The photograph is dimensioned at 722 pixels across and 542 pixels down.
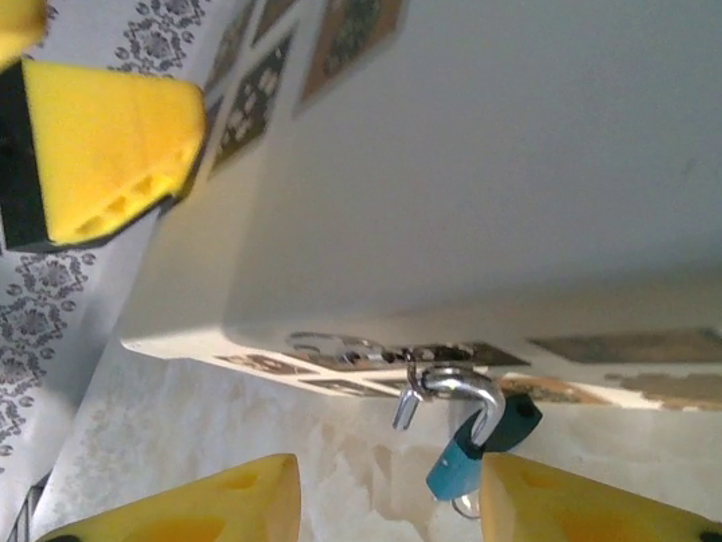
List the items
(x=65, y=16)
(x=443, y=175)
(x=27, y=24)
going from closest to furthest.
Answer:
(x=443, y=175)
(x=27, y=24)
(x=65, y=16)

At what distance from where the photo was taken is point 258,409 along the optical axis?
0.262 meters

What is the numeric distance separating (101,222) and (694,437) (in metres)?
0.176

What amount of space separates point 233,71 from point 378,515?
15.4cm

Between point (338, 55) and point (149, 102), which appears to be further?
point (149, 102)

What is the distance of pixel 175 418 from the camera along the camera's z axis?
349 mm

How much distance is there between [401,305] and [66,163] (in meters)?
0.143

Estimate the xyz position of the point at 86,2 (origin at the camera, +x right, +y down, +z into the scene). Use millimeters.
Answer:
(-310, -305, 615)

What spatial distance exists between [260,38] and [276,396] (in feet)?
0.520

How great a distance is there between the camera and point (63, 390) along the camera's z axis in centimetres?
64.5

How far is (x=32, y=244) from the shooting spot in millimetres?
168

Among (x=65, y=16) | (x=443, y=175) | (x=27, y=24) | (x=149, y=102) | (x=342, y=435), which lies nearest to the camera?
(x=443, y=175)

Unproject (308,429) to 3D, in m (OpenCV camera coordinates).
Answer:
(-0.022, 0.066, 0.221)

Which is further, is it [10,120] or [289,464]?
[10,120]

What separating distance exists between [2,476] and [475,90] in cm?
74.8

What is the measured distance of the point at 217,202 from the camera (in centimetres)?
14.1

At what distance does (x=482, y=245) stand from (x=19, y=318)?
27.18 inches

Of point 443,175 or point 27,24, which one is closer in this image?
point 443,175

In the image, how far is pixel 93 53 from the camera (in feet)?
2.046

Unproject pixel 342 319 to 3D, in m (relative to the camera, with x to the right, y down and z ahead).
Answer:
(-0.003, 0.007, 0.076)

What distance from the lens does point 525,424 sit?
121 millimetres

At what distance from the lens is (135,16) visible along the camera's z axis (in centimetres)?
64.1

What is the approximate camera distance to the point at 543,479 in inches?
3.07
